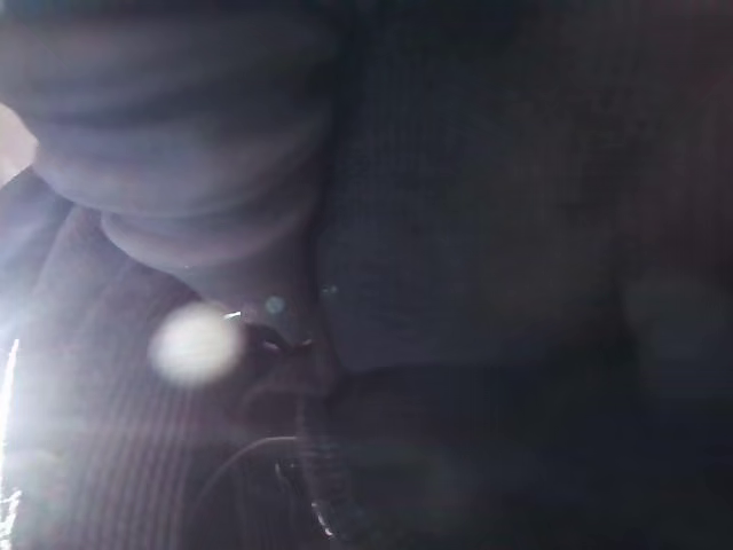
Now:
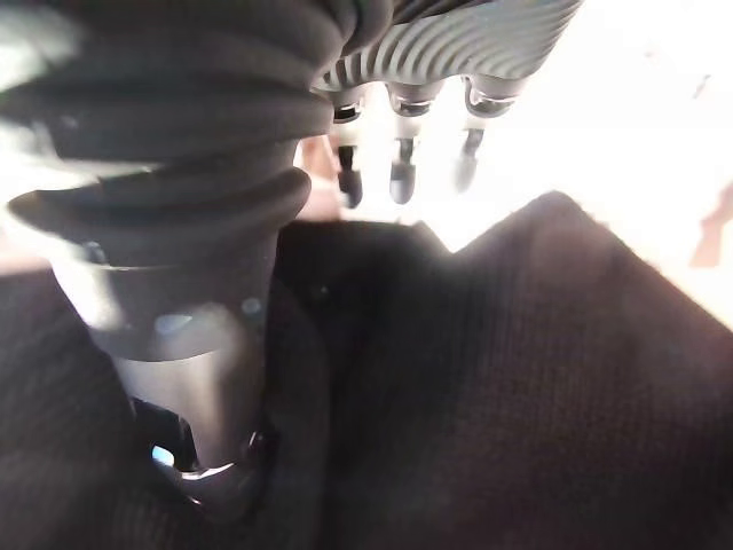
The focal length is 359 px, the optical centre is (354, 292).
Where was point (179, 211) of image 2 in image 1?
moved
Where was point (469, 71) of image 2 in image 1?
out of view
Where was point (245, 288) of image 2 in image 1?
moved
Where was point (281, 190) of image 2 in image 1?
moved
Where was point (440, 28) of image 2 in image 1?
out of view
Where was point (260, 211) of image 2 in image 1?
moved
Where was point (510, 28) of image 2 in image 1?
out of view
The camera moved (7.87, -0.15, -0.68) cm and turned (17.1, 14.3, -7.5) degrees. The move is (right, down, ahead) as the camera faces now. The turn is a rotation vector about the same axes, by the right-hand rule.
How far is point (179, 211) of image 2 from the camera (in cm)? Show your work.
Same point in image 1: it moved, so can't triangulate
Depth ≈ 5.7 cm
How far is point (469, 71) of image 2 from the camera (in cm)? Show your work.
Same point in image 1: out of view, so can't triangulate
Depth ≈ 9.6 cm
